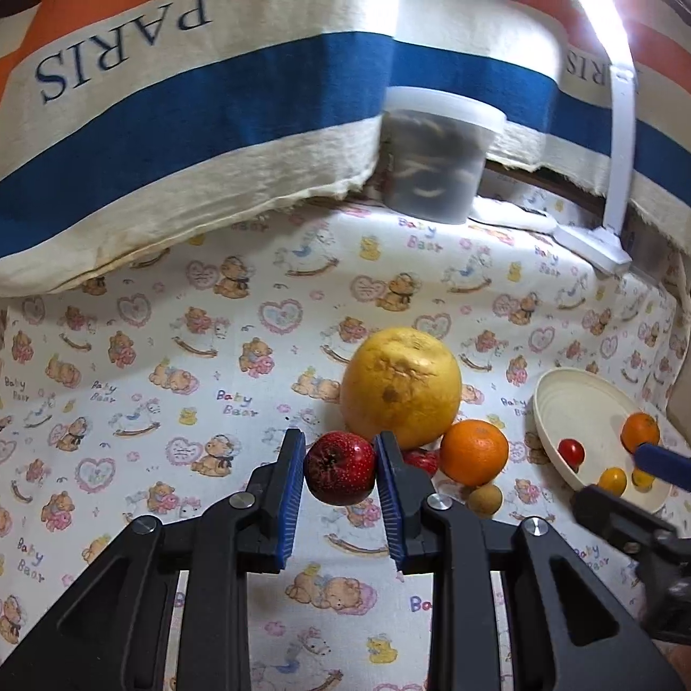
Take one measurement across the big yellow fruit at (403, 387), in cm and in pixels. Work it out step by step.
Real span ≈ 8.1 cm
Opposite edges: (345, 371), (459, 403)
Span in pixels = sqrt((459 - 345)^2 + (403 - 371)^2) = 118 px
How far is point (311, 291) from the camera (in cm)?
25.4
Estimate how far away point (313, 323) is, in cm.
27.3
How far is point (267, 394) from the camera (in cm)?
26.9
